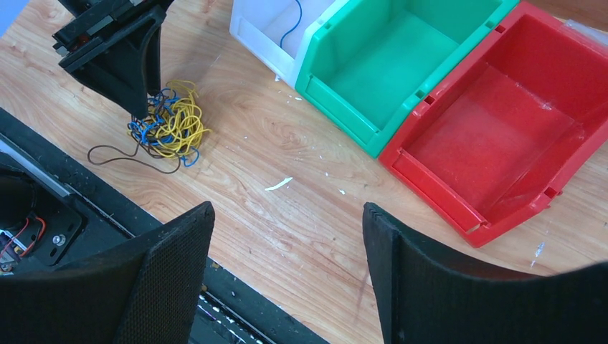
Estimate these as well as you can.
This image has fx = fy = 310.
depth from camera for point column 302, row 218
33.6 centimetres
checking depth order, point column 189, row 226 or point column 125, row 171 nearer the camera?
point column 189, row 226
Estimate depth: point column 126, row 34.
25.3 centimetres
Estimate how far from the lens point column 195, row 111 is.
39.3 centimetres
